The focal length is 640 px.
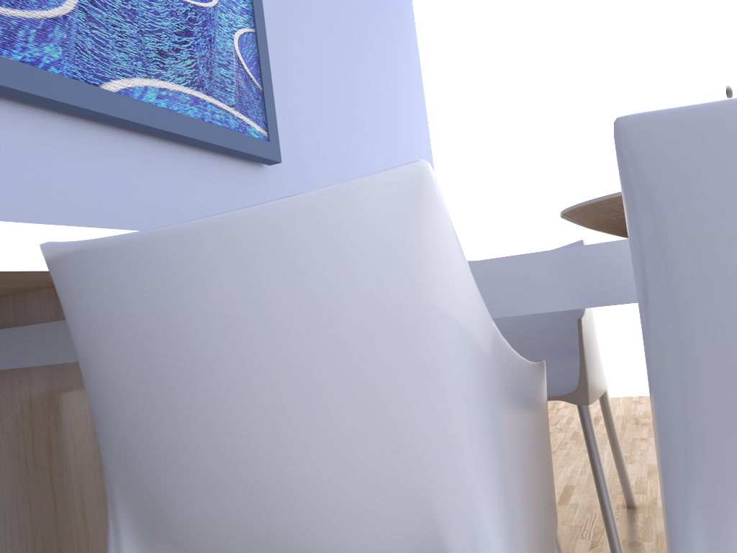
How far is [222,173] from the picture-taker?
6.46ft

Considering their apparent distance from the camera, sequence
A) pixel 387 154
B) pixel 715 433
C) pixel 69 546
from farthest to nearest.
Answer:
pixel 387 154 → pixel 69 546 → pixel 715 433

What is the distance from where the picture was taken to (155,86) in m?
1.64

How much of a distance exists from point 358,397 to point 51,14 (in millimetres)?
1275

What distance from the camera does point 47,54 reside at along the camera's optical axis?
4.43ft

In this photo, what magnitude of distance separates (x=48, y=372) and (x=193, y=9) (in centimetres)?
118

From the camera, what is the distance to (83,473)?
1.07m

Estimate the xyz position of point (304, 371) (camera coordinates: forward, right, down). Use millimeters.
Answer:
(518, -52, 77)

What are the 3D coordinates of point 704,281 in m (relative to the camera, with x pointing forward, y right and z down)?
(0.42, 0.22, 0.00)

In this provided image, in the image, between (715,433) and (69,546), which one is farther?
(69,546)

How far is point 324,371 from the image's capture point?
1.69ft

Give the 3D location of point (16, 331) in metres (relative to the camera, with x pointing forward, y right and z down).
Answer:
(1.05, -0.58, 0.09)

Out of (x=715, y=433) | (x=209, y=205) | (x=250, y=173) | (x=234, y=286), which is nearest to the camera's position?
(x=715, y=433)

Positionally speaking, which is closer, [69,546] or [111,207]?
[69,546]

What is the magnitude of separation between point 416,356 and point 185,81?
148 centimetres

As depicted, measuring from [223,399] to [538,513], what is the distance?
1.12ft

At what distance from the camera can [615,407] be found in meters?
3.26

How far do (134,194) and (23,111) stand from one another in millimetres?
331

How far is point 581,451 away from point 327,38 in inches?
79.8

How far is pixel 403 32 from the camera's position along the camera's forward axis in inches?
148

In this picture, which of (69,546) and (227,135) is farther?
(227,135)

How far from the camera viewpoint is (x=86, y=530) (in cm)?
107

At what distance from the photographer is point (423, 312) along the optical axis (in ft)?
1.68
